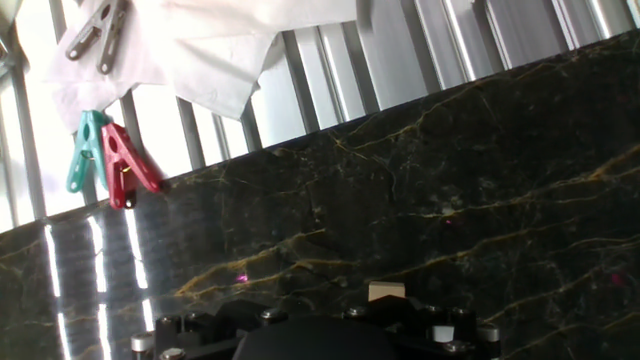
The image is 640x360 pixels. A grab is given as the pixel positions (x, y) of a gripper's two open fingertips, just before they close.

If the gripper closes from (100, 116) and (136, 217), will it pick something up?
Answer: No

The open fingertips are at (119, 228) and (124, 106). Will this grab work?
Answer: Yes

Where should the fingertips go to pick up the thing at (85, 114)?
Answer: [[110, 222], [126, 111]]

